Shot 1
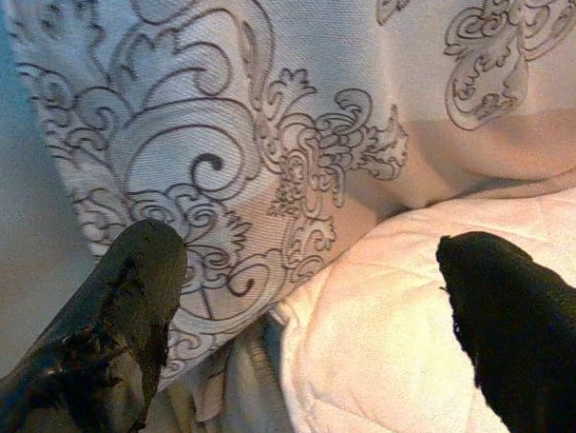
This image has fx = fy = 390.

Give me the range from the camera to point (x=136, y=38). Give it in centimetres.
14.9 cm.

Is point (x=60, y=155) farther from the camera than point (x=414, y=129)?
No.

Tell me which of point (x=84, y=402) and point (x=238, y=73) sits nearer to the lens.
Point (x=84, y=402).

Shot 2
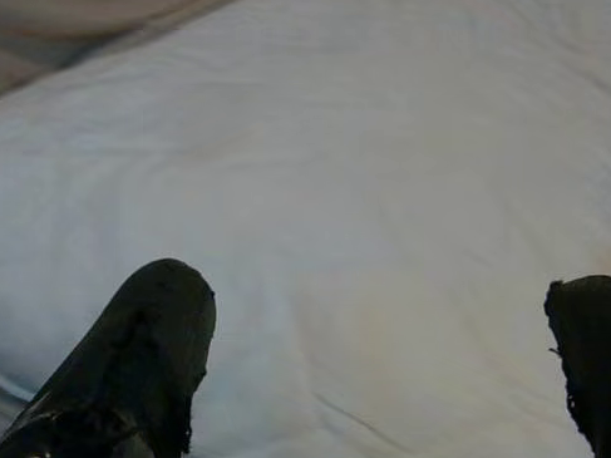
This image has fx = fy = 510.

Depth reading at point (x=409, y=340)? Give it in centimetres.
30.6 cm.

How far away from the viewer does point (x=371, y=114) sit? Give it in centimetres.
49.8 cm.

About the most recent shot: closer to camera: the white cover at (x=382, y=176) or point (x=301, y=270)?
Point (x=301, y=270).

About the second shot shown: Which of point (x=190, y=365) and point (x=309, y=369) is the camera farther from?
Point (x=309, y=369).

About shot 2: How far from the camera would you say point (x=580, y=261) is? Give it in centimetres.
38.3 cm.

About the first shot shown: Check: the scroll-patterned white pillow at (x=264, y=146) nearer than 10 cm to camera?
No.

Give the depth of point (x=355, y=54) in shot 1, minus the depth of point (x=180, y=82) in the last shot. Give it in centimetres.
-26.6 cm.

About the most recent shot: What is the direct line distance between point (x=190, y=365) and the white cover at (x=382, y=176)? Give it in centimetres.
35.2 cm.

